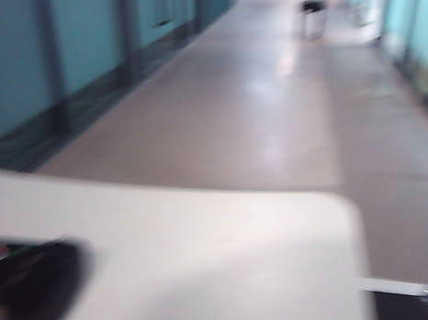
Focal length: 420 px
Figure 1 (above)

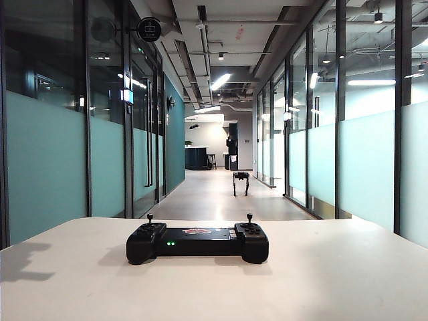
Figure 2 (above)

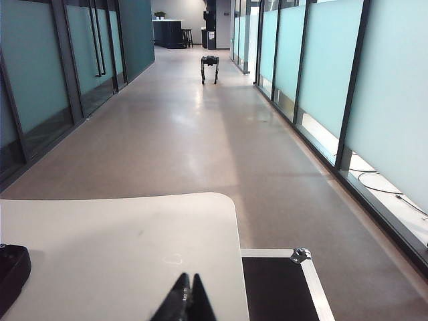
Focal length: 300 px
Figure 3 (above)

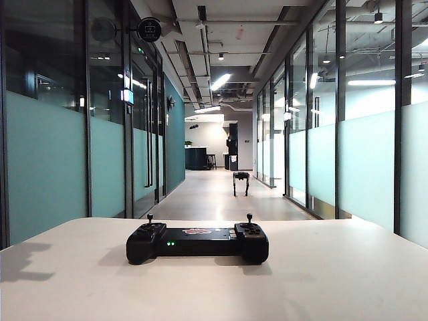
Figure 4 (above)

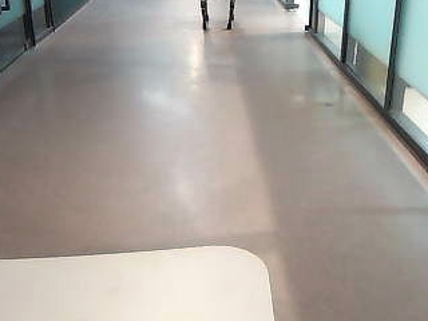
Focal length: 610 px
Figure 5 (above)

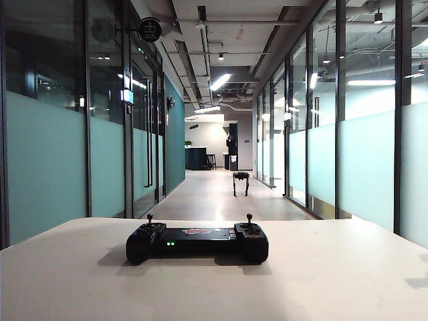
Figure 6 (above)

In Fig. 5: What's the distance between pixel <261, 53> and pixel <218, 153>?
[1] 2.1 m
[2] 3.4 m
[1]
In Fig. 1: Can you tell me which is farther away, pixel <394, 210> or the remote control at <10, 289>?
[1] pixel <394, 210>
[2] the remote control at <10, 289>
[1]
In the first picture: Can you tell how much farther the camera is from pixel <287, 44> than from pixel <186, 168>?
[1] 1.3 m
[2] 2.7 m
[2]
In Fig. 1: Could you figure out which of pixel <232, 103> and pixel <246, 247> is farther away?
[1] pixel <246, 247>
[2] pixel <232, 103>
[2]
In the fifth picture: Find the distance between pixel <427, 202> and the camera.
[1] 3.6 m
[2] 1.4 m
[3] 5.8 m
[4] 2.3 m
[4]
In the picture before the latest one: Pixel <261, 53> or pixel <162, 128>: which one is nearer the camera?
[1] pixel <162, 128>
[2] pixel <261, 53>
[1]
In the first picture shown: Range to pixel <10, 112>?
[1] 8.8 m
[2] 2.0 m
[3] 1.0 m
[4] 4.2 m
[2]
